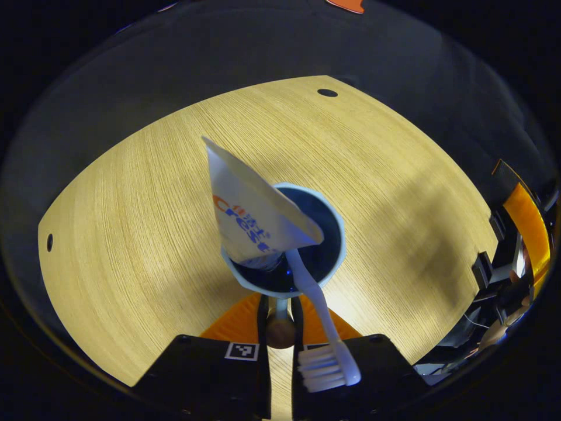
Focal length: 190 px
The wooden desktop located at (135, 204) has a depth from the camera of 21 centimeters.
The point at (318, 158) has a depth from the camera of 25 centimeters.
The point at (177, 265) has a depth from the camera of 18 centimeters.
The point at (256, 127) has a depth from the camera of 28 centimeters.
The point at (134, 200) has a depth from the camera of 21 centimeters.
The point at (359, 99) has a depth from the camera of 36 centimeters.
